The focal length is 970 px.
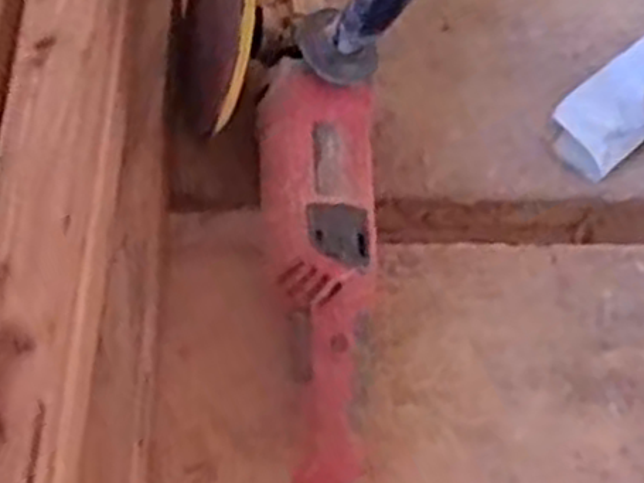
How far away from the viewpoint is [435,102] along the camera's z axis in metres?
0.821

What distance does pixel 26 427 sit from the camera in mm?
584

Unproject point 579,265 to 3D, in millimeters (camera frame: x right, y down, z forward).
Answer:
(202, 19, 768)

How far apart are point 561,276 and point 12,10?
17.67 inches

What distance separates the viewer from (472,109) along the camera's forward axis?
2.691 feet

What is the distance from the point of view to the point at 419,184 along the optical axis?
2.636 feet

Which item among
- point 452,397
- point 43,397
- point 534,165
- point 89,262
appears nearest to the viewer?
point 43,397

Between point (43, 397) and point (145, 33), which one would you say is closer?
point (43, 397)

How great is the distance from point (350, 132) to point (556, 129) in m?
0.193

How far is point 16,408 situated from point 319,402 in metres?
0.213

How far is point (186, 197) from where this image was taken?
0.798m

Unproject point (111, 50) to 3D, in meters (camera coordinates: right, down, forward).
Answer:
(-0.152, -0.137, 0.698)

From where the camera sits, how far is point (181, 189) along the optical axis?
0.796 metres

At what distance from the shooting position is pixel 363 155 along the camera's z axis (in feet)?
2.406

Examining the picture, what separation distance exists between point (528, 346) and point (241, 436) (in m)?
0.230

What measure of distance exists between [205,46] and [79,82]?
0.155 meters

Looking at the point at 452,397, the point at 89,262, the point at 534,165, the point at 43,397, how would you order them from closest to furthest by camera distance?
the point at 43,397 → the point at 89,262 → the point at 452,397 → the point at 534,165

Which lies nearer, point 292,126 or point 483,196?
point 292,126

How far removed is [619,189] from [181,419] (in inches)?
15.82

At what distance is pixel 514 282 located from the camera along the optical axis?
76.6 cm

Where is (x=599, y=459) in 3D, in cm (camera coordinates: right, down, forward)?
(20.4, 16.1, 72.2)

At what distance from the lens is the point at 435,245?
0.773 meters

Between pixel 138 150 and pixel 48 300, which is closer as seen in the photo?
pixel 48 300
